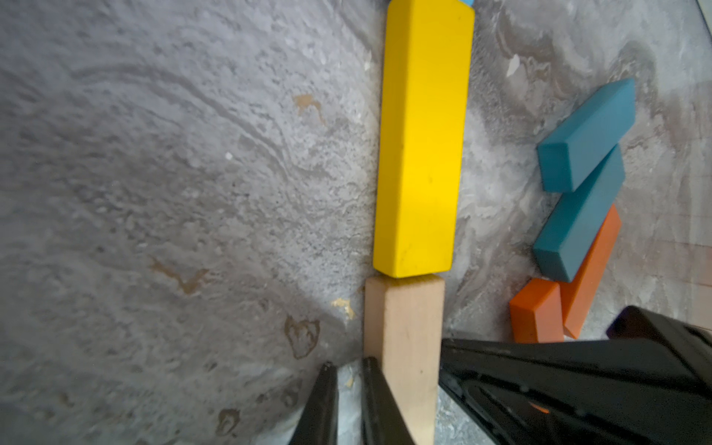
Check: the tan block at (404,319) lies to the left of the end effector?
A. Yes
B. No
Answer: B.
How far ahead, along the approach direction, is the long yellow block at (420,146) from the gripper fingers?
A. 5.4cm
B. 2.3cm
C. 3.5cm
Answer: B.
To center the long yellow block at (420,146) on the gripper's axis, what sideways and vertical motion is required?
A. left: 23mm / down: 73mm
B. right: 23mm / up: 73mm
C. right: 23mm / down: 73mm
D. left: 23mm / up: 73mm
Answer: B.
